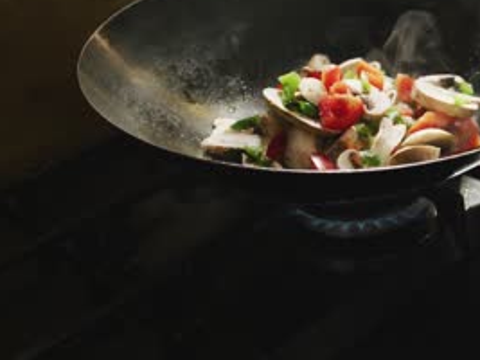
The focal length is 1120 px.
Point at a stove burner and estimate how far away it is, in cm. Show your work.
Location: (371, 234)
Edges: (288, 238), (452, 236)
Span in pixels = √((452 − 288)² + (238 − 236)²) = 164 px
Physical span ≈ 10.3 cm
Distance = focal length × physical span ÷ span in pixels = 1120 × 10.3 ÷ 164 = 70.3 cm
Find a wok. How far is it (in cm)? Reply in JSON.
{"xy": [340, 22], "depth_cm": 84.0}
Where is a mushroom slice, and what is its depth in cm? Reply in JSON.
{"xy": [446, 96], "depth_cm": 73.2}
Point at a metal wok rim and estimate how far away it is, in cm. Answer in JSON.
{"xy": [457, 161], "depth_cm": 61.4}
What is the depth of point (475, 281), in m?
0.675
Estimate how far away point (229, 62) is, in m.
0.812
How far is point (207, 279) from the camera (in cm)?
69.3
